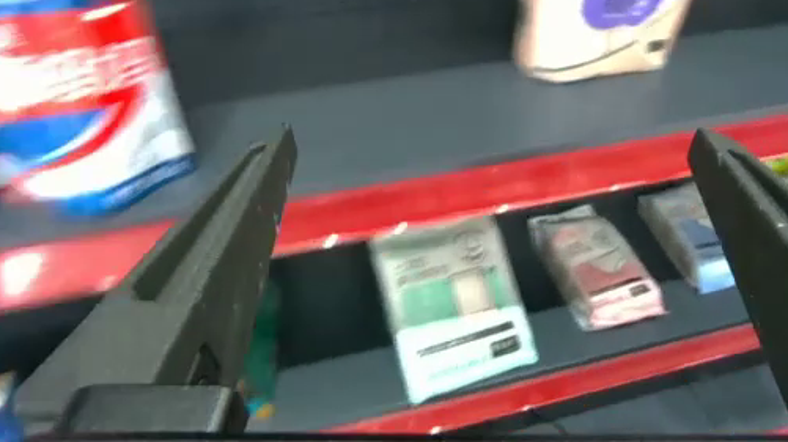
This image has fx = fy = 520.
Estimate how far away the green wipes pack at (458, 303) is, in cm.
72.5
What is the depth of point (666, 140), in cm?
43.7
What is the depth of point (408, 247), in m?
0.742
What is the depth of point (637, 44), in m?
0.476
